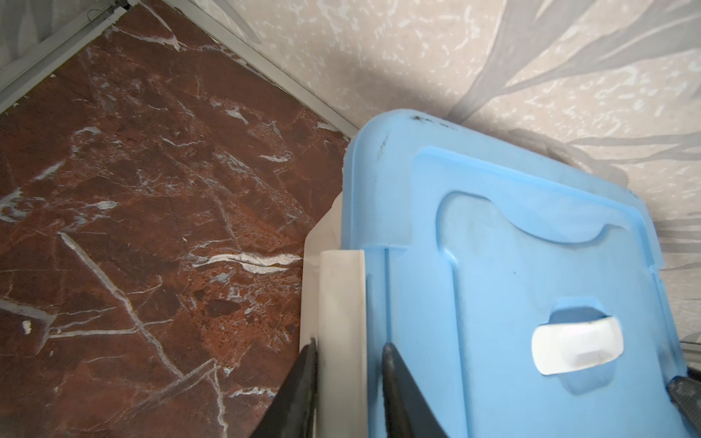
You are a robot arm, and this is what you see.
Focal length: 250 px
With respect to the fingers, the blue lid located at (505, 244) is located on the right.
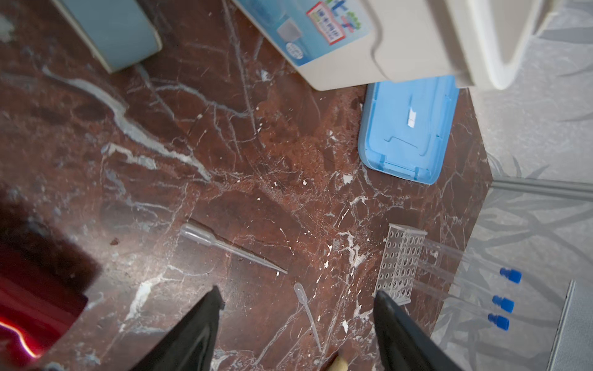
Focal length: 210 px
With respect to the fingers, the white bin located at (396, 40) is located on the right.
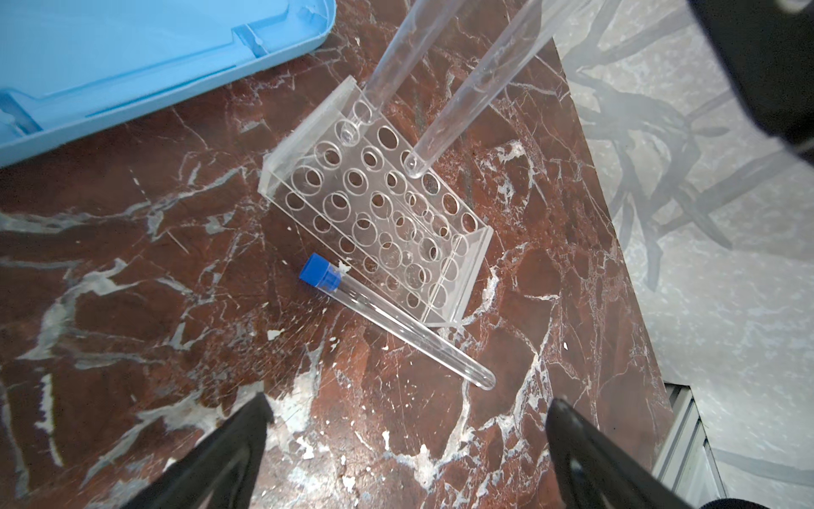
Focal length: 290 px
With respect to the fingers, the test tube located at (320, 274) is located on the left.
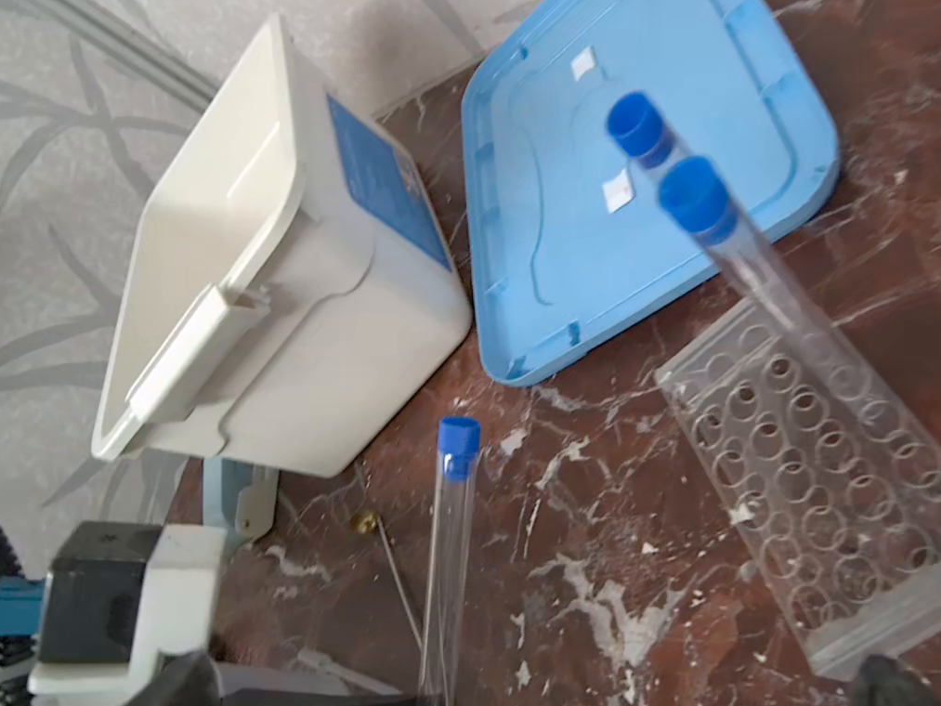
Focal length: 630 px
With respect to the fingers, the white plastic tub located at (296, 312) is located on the left.
